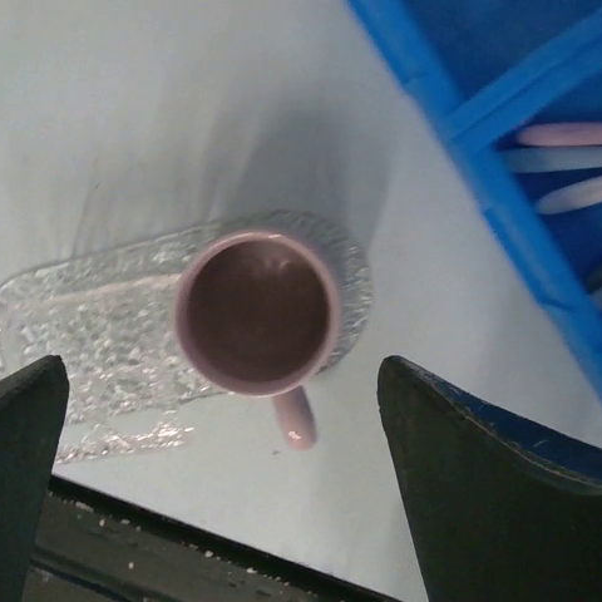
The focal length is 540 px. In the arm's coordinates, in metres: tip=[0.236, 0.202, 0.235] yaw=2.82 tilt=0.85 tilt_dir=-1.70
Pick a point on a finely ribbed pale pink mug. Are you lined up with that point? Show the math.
Finely ribbed pale pink mug: at (256, 304)
Spot straight below the gripper: (290, 311)
Gap right in the picture ≈ -0.023 m
Gap up in the picture ≈ 0.005 m
Picture right, in the arm's axes = (cos(yaw), sin(yaw)) = (cos(2.82), sin(2.82)) = (-0.949, 0.316)
Picture up, in the arm's axes = (-sin(yaw), cos(yaw)) = (-0.316, -0.949)
Move = gap right * picture right + gap up * picture up = -0.023 * (-0.949, 0.316) + 0.005 * (-0.316, -0.949) = (0.020, -0.012) m
Goal = tip + move = (0.236, 0.202) + (0.020, -0.012) = (0.256, 0.190) m
Length of the move = sqrt(0.020^2 + (-0.012)^2) = 0.023 m
Lined up (within 0.02 m)? 0.023 >= 0.02, so no
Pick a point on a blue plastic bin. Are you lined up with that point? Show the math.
Blue plastic bin: at (556, 65)
Spot straight below the gripper: (290, 311)
Gap right in the picture ≈ 0.125 m
Gap up in the picture ≈ 0.118 m
Picture right, in the arm's axes = (cos(yaw), sin(yaw)) = (cos(2.82), sin(2.82)) = (-0.949, 0.316)
Picture up, in the arm's axes = (-sin(yaw), cos(yaw)) = (-0.316, -0.949)
Move = gap right * picture right + gap up * picture up = 0.125 * (-0.949, 0.316) + 0.118 * (-0.316, -0.949) = (-0.156, -0.072) m
Goal = tip + move = (0.236, 0.202) + (-0.156, -0.072) = (0.080, 0.130) m
Length of the move = sqrt((-0.156)^2 + (-0.072)^2) = 0.172 m
Lined up (within 0.02 m)? 0.172 >= 0.02, so no
